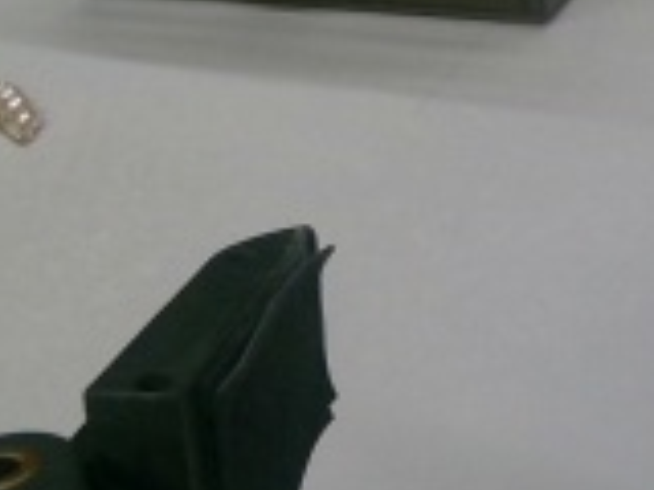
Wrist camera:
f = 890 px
Query: closer to camera: the point at column 651, row 377 or the point at column 22, row 381?
Result: the point at column 651, row 377
Query: Could you check if the point at column 374, row 312 is closer to the camera than 4 inches? Yes or no?
Result: no
Query: What is the distance between the camera and the point at column 361, row 275 (inches)? Round it. Spell it out.
Result: nine inches
Query: Going by depth from the camera, is the point at column 590, row 447 the nearer one relative to the point at column 206, row 475? Yes or no?
Result: no
Query: i need the depth for the point at column 304, row 271
I need it in inches. Round it. Spell it out.
Result: four inches
